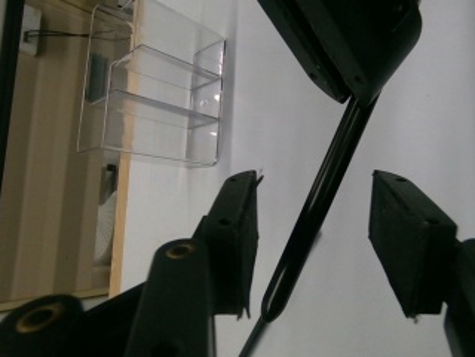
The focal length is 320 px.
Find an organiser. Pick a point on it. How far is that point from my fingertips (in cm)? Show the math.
Where the fingertips would meet: pixel (308, 199), depth ≈ 11.4 cm
Organiser: pixel (155, 60), depth ≈ 25.6 cm
Forward = object depth - fingertip depth = 25.6 - 11.4 = 14.2 cm
Right of the fingertips ≈ -11.0 cm
Down from the fingertips ≈ -10.2 cm
Distance = sqrt(forward^2 + right^2 + down^2) = sqrt(14.2^2 + (-11.0)^2 + (-10.2)^2) = 20.7 cm
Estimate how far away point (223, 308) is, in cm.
7.5
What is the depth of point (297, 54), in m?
0.093
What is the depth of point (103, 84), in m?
0.274
